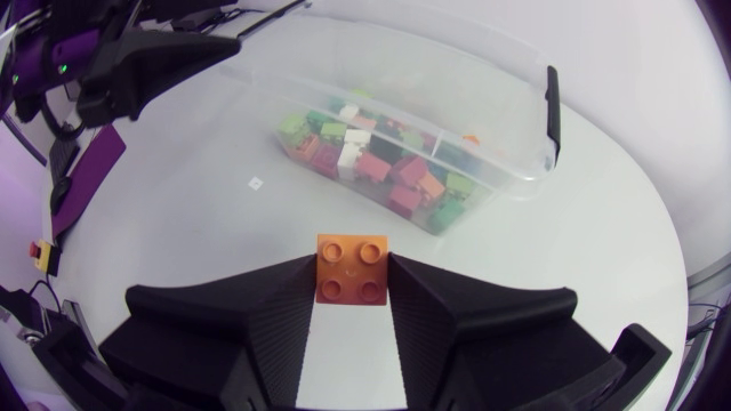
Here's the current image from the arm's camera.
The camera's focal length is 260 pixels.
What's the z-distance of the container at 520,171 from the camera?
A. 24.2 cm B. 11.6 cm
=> B.
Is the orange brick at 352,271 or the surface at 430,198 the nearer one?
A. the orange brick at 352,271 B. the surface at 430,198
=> A.
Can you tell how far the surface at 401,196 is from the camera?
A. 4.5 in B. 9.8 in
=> B.
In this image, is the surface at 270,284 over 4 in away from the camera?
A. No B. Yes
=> A.
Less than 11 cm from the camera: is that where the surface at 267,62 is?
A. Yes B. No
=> B.
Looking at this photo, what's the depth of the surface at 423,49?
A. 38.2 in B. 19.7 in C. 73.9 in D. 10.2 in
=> D.
